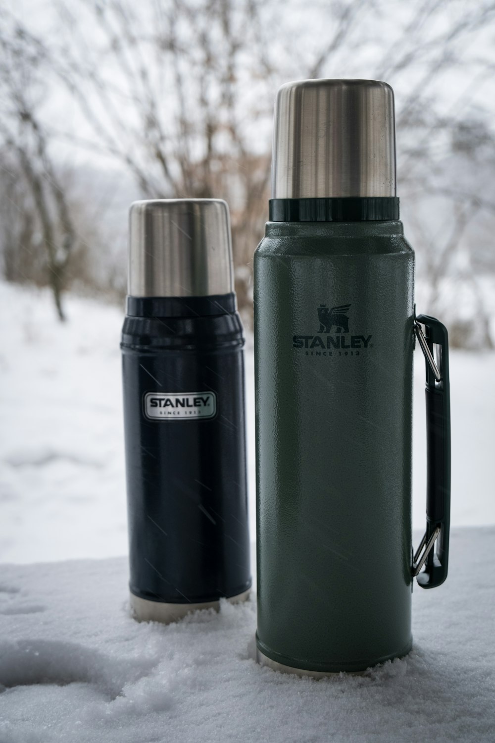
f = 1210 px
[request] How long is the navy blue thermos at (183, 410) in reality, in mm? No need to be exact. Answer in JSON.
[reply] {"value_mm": 284}
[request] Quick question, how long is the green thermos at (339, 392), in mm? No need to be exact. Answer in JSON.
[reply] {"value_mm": 364}
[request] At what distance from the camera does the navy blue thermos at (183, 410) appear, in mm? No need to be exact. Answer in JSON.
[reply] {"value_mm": 828}
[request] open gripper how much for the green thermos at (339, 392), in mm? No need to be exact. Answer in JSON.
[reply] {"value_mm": 116}
